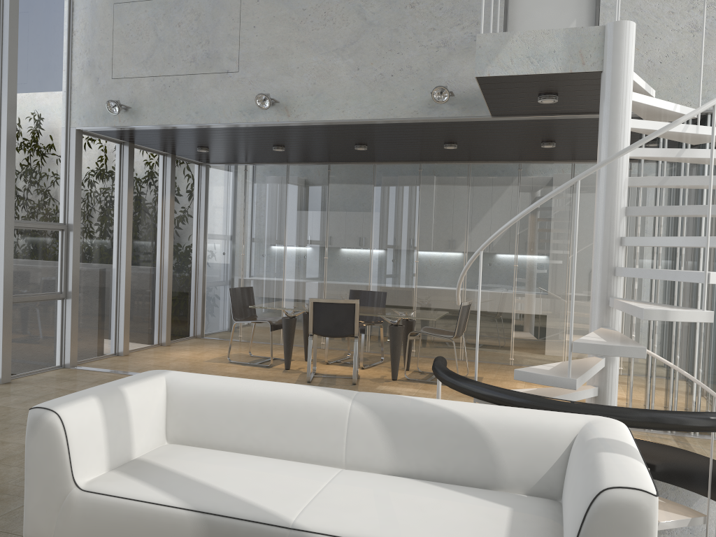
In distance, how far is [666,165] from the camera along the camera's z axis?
562 cm

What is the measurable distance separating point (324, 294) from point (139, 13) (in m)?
4.31

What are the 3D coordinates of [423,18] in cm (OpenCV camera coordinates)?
(60, -231, 574)

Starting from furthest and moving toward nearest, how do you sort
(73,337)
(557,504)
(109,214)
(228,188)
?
(228,188), (109,214), (73,337), (557,504)

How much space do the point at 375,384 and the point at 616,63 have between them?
4.04 metres

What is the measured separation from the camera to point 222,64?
636 cm

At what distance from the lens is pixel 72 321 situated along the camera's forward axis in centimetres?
698

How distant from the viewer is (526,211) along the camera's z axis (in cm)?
350

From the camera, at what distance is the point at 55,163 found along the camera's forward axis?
6795mm

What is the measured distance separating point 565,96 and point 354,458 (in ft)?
10.8

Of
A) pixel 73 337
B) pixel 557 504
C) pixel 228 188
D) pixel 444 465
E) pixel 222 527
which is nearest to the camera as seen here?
pixel 222 527

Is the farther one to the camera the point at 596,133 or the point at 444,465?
the point at 596,133

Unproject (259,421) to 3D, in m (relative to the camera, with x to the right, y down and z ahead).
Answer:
(-0.51, 0.79, 3.19)

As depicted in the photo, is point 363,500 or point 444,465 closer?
point 363,500

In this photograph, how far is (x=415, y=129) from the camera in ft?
20.7

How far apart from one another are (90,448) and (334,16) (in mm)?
4651

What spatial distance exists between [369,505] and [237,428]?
0.94m

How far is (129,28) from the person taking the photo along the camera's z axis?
21.9 feet

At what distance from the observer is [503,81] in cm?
444

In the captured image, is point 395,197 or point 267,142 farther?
point 395,197

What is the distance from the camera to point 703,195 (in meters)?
5.11

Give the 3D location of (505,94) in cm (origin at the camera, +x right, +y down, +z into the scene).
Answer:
(114, -135, 479)

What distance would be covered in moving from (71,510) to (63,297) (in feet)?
15.7
